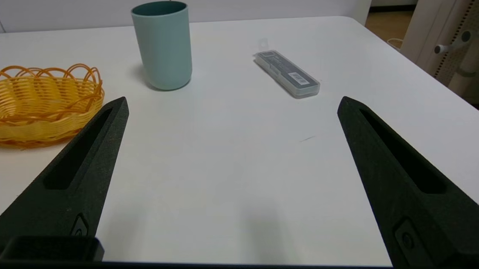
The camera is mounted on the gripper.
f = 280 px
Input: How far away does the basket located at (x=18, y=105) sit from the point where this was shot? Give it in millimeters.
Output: 352 mm
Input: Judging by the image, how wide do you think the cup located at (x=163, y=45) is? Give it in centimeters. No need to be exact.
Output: 7 cm
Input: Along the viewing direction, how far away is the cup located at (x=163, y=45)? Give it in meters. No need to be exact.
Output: 0.34 m
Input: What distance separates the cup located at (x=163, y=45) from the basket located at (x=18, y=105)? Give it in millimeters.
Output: 201 mm
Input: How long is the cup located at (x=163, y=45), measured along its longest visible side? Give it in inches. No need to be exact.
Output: 5 in
